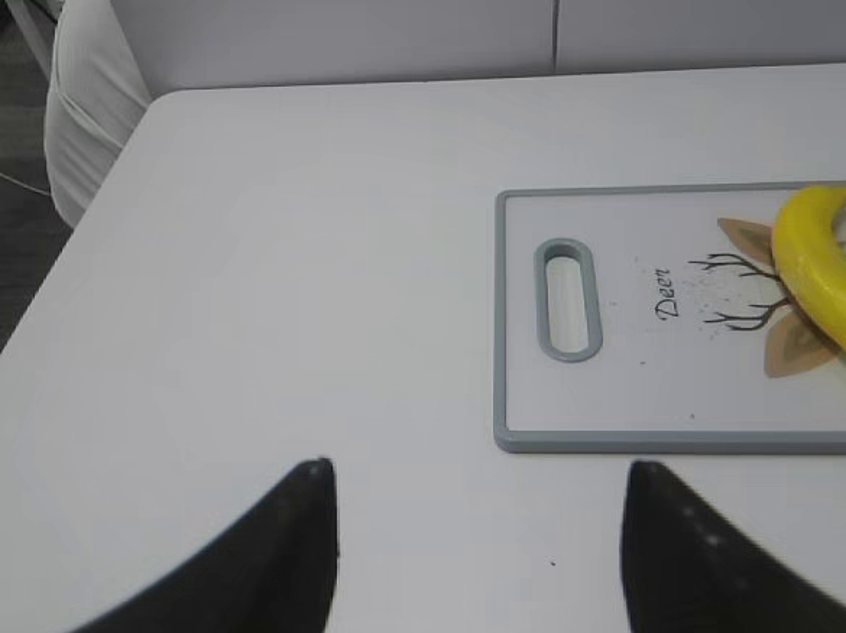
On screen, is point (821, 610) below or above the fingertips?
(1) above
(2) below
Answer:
2
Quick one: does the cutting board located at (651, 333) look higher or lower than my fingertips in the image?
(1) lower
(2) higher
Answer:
2
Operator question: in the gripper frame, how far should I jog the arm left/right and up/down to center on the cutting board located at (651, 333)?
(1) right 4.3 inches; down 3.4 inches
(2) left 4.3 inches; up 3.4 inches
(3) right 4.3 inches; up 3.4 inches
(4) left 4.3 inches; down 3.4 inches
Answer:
1
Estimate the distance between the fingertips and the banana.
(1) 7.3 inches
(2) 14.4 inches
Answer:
2
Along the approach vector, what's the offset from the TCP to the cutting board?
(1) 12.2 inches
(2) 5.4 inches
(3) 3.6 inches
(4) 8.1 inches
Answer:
1
